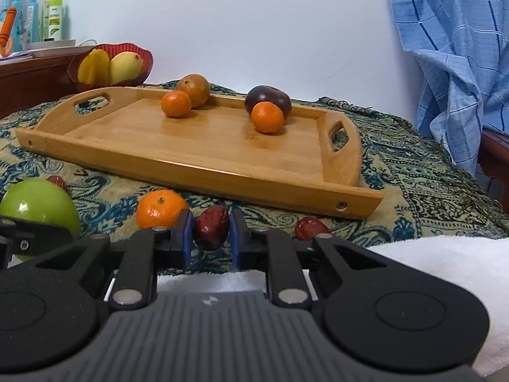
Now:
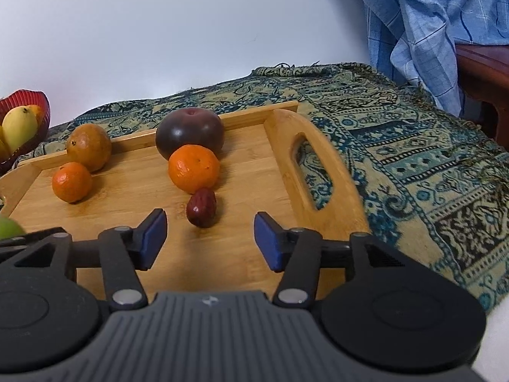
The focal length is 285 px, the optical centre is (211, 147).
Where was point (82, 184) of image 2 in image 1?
[185, 107]
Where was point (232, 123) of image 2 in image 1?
[295, 112]
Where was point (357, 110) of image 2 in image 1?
[384, 136]
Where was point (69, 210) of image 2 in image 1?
[168, 119]
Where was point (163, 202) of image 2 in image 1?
[240, 131]
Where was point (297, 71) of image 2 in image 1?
[353, 107]
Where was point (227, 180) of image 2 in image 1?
[284, 134]
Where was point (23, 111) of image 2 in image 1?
[135, 56]
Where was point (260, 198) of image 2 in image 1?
[303, 145]
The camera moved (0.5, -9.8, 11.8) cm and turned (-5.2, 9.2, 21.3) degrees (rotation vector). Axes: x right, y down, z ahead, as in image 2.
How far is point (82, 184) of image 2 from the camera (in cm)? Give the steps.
Match in image 1: (185, 107)
Lens distortion: too large to triangulate
Estimated depth ≈ 25.2 cm
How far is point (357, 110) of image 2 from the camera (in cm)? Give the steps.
Match in image 1: (384, 136)
Lens distortion: too large to triangulate
Estimated depth ≈ 31.1 cm
